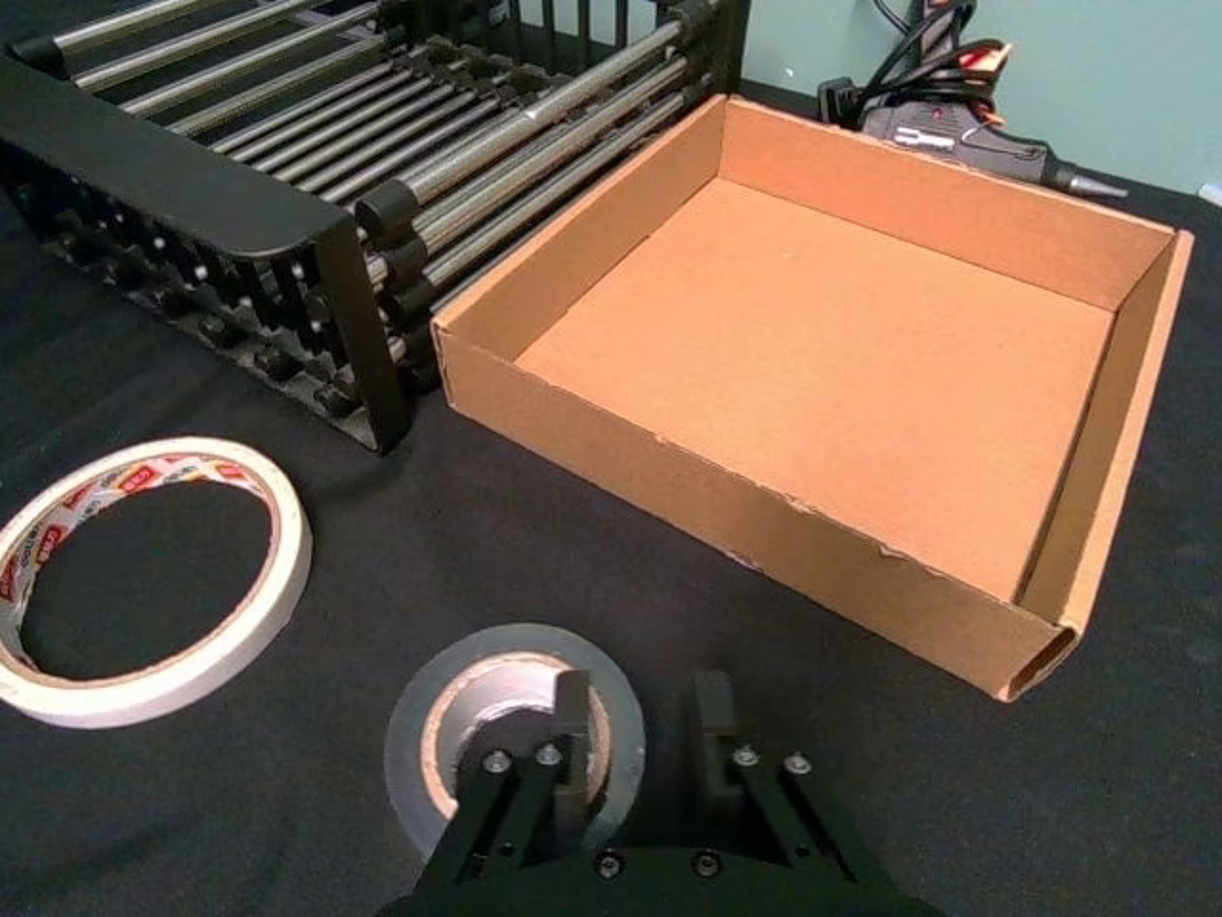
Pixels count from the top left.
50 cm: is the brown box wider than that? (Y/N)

N

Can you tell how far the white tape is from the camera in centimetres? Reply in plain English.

I'd say 19.6 cm.

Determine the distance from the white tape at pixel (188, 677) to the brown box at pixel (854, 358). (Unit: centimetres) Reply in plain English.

Roughly 24.6 cm.

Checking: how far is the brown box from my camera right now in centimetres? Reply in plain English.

Somewhere near 29.1 cm.

